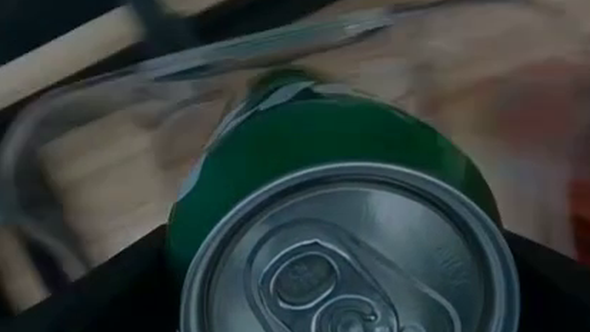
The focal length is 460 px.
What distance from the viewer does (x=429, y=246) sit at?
0.244 feet

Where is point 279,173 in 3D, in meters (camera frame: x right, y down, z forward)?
(-0.003, 0.001, 0.073)

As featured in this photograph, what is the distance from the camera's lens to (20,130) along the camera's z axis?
0.224 metres

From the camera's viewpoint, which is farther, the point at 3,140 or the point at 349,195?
the point at 3,140

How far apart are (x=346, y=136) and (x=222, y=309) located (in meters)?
0.035

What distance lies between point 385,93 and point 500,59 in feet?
0.188

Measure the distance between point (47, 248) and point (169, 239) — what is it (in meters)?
0.185

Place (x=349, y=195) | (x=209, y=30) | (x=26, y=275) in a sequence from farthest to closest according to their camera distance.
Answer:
(x=26, y=275)
(x=209, y=30)
(x=349, y=195)

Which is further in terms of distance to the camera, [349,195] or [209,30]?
[209,30]

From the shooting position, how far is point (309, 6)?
8.40 inches

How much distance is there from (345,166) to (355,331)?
0.027 m

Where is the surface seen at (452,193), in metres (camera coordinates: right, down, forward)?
(0.024, 0.004, 0.072)

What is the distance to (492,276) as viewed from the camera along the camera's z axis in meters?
0.074

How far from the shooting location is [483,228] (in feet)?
0.241

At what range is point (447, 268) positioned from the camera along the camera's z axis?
0.075 m

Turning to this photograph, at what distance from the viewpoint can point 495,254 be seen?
7.4cm

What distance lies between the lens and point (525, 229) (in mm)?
243
